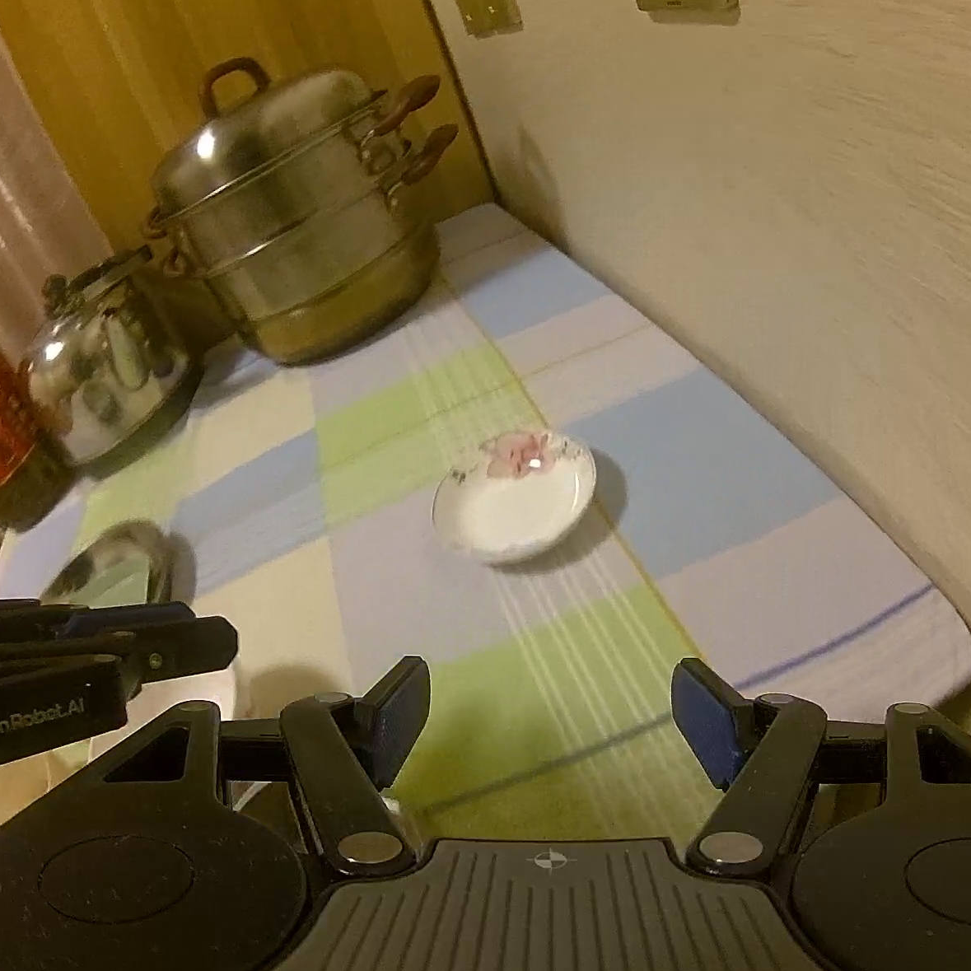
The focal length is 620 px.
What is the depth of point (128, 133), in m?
0.522
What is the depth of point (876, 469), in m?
0.293
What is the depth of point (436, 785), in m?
0.281
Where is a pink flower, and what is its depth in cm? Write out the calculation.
Location: (516, 453)
Endpoints: (492, 455), (553, 455)
Apparent span = 553 - 492 = 61 px
Actual span ≈ 4.1 cm
Depth = focal length · actual span / apparent span = 620 · 4.1 / 61 = 41.7 cm
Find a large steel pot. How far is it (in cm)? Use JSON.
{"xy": [287, 203], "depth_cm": 47.9}
